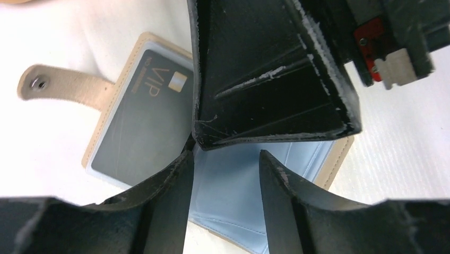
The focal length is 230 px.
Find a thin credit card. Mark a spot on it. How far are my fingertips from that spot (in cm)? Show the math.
Where the fingertips would meet: at (225, 156), depth ≈ 14.9 cm
Thin credit card: at (147, 133), depth ≈ 15.1 cm
Ahead = object depth - fingertip depth = 15.1 - 14.9 = 0.2 cm
Right of the fingertips ≈ -5.1 cm
Down from the fingertips ≈ -1.5 cm
Straight-line distance = √(ahead² + right² + down²) = √(0.2² + (-5.1)² + (-1.5)²) = 5.3 cm
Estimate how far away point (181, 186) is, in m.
0.107
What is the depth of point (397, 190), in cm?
15.6
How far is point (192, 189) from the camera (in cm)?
15.1
